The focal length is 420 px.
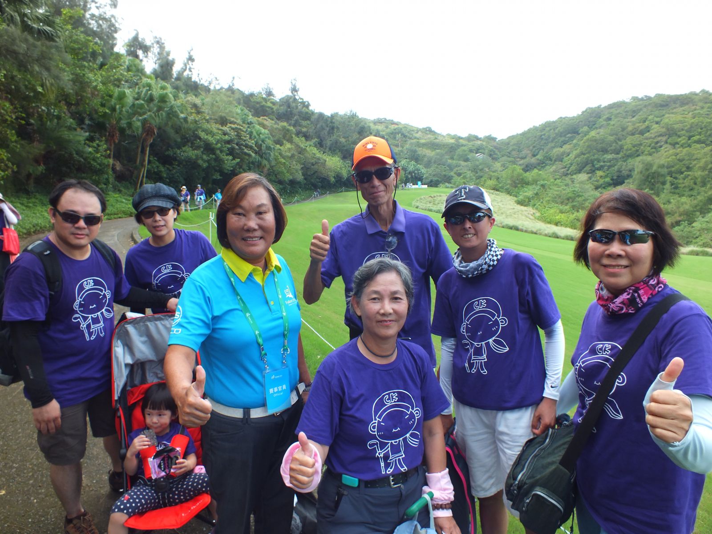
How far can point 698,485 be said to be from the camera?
175cm

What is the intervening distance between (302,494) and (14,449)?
8.72 feet

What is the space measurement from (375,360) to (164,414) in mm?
1679

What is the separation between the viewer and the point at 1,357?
266 cm

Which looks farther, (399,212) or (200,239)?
(200,239)

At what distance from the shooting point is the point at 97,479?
3.31m

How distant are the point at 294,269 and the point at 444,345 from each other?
34.2 ft

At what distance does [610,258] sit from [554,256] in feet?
70.1

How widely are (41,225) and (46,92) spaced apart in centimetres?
538

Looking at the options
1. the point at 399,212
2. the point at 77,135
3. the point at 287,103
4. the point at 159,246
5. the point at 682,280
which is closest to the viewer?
the point at 399,212

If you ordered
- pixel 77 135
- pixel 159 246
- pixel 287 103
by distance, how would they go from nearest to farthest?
1. pixel 159 246
2. pixel 77 135
3. pixel 287 103

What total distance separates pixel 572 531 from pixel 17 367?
3.33m

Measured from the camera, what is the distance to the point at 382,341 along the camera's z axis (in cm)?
208

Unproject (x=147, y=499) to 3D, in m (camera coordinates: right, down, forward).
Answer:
(-1.27, 1.42, 2.59)

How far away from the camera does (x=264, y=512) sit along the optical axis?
2.38m

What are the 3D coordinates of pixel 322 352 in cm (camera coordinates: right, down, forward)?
(-47, 121, 599)

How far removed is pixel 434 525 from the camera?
202cm

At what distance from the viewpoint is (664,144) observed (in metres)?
57.6

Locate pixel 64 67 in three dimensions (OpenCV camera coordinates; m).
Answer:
(-14.42, -9.86, 20.94)

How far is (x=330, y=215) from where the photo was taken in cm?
3052

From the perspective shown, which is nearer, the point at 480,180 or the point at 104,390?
the point at 104,390

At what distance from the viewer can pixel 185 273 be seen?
11.0ft
